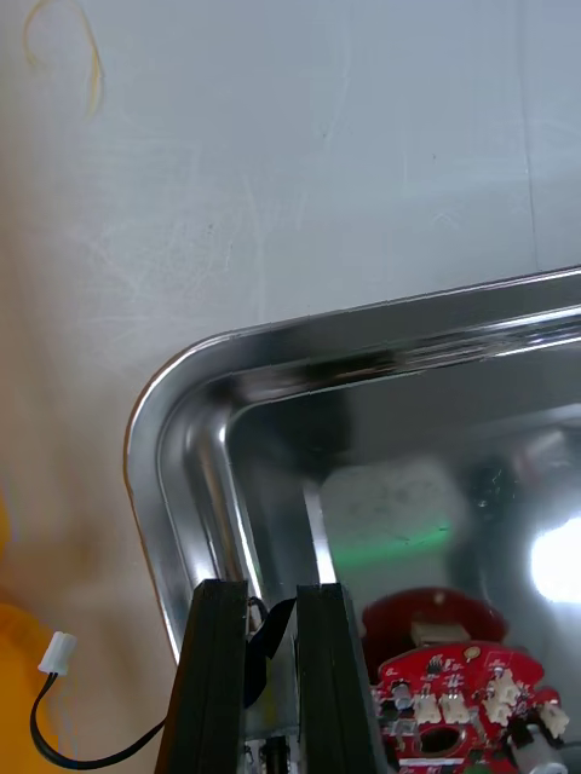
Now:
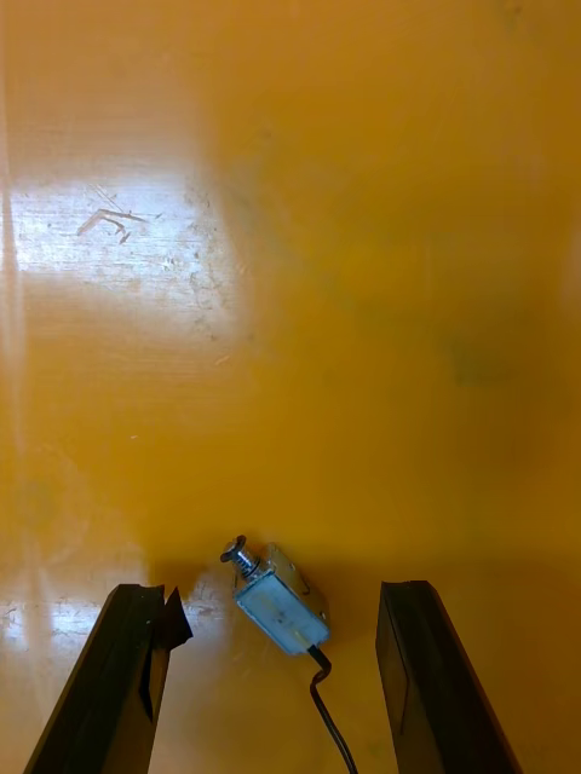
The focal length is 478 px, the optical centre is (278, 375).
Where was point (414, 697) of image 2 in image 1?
on the gripper
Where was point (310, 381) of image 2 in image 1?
out of view
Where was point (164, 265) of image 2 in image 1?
out of view
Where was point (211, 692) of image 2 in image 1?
out of view
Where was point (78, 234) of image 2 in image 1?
out of view
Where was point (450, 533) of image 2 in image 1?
out of view
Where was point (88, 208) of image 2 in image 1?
out of view
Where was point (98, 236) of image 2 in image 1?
out of view
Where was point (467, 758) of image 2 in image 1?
on the gripper
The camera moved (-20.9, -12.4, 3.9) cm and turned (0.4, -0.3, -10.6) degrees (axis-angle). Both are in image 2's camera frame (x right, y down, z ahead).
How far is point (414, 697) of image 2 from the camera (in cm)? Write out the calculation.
Same point in image 1: it moves with the camera, so can't triangulate
Depth ~ 7.3 cm
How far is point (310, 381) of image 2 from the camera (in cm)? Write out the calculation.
Same point in image 1: out of view, so can't triangulate
Depth ~ 10.1 cm
